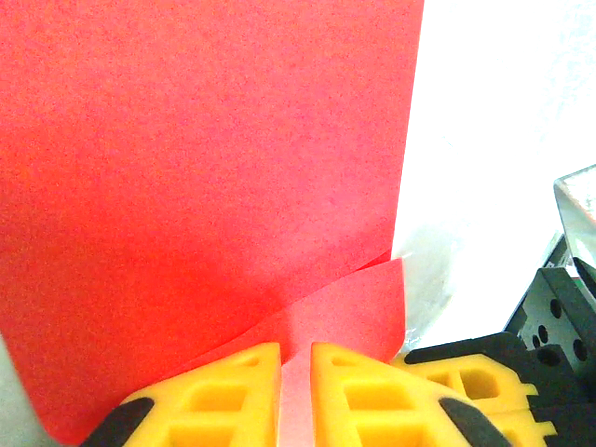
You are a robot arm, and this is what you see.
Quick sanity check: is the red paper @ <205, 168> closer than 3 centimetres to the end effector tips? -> No.
